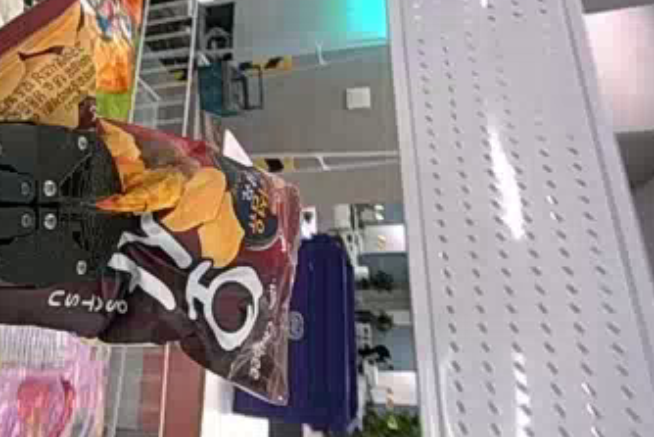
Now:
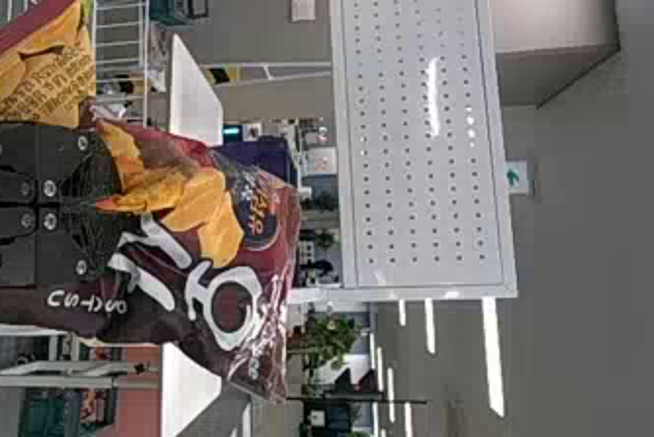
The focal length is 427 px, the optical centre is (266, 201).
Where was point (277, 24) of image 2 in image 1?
[331, 114]
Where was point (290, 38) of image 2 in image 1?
[345, 128]
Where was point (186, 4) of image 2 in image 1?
[242, 97]
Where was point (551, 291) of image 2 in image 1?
out of view
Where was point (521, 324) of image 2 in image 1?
out of view
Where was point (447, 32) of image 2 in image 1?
[554, 152]
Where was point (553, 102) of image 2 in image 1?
[645, 187]
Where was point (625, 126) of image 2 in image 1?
out of view
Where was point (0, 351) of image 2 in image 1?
out of view
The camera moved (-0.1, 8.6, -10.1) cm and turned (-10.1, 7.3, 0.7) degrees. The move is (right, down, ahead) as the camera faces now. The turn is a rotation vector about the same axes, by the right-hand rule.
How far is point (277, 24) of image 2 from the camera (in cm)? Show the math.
Match in image 1: (331, 114)
Lens distortion: small
Without the rotation = (331, 114) rotated by (10.1, -7.3, -0.7) degrees = (276, 33)
Shift in y = 33 - 24 = 9 px, too small to triangulate
Depth by eye ≈ 235.6 cm
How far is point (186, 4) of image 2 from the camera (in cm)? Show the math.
Match in image 1: (242, 97)
Lens distortion: small
Without the rotation = (242, 97) rotated by (10.1, -7.3, -0.7) degrees = (181, 11)
Shift in y = 11 - 4 = 7 px, too small to triangulate
Depth by eye ≈ 214.5 cm
